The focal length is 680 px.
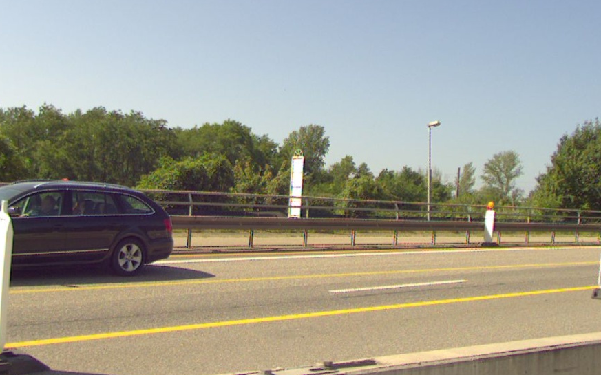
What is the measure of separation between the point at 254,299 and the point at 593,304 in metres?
5.48

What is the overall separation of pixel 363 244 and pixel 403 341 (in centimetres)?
1232

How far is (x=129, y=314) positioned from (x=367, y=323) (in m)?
2.87

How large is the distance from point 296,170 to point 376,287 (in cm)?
1284

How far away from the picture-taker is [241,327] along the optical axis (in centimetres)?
750

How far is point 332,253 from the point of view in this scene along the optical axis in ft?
54.7

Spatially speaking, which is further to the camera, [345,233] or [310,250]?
[345,233]

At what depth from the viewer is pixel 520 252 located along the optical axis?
2098cm

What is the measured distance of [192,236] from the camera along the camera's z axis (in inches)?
462

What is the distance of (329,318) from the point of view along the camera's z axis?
8430 mm

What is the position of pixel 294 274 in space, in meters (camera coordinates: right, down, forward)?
(-0.14, 1.53, 12.35)

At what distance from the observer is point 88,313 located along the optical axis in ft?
24.9

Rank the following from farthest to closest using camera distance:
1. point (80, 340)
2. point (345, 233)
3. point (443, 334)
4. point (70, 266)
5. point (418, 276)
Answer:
point (345, 233), point (418, 276), point (70, 266), point (443, 334), point (80, 340)

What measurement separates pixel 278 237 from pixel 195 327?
12.5 m

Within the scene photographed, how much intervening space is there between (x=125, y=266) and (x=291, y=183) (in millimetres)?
13007

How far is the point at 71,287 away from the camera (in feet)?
30.1

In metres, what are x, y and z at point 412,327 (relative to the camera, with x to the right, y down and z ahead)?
(1.29, 1.59, 8.26)

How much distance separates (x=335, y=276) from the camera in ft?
41.0

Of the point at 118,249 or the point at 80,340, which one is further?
the point at 118,249

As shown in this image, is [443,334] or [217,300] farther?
[217,300]

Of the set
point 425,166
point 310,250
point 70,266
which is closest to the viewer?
point 70,266

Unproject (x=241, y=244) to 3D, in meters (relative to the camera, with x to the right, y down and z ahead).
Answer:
(-1.55, 1.41, 17.32)

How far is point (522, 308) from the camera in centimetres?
1040
